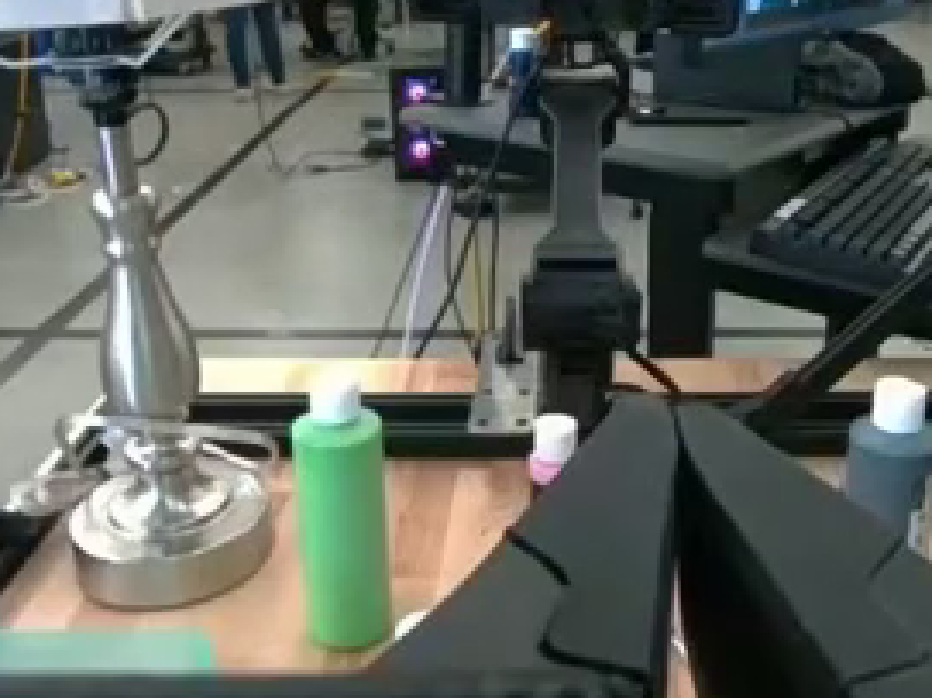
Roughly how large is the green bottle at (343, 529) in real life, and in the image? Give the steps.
True size ≈ 13.8 cm
Opposite edges: (331, 373), (353, 647)
Size in the image = √((353 - 331)² + (647 - 373)²) = 275 px
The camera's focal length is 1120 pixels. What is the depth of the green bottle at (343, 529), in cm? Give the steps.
Depth = focal length × true size / size in the image = 1120 × 13.8 / 275 = 56.2 cm
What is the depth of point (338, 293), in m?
2.795
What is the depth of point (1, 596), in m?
0.598
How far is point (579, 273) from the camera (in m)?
0.733
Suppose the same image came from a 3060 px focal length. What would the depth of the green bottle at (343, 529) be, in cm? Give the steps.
Depth = focal length × true size / size in the image = 3060 × 13.8 / 275 = 153.6 cm
